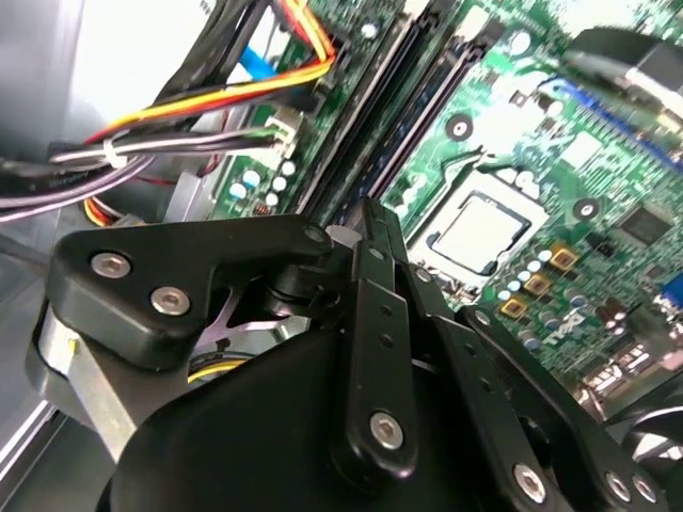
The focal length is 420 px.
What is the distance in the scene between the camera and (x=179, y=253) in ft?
0.285

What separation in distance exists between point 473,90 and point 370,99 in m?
0.044

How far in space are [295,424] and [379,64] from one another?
140mm

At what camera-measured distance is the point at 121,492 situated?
0.162 feet

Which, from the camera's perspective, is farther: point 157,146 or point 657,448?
point 657,448

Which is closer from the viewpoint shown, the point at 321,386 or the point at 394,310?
the point at 321,386

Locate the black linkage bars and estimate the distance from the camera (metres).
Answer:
(376, 352), 0.080 metres

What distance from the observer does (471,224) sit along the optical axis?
20.3cm

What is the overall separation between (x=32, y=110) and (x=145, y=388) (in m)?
0.210

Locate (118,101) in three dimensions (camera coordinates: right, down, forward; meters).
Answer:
(-0.109, -0.074, 0.206)

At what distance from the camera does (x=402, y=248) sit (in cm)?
14.7

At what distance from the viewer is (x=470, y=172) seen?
191 millimetres

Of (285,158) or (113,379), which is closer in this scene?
(113,379)

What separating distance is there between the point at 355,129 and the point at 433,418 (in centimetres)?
13.0

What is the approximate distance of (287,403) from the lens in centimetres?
7.0

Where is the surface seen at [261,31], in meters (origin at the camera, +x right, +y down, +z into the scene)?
(-0.033, -0.094, 0.178)

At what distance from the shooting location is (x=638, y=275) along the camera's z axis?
0.219m

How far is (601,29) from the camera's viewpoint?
0.128 meters
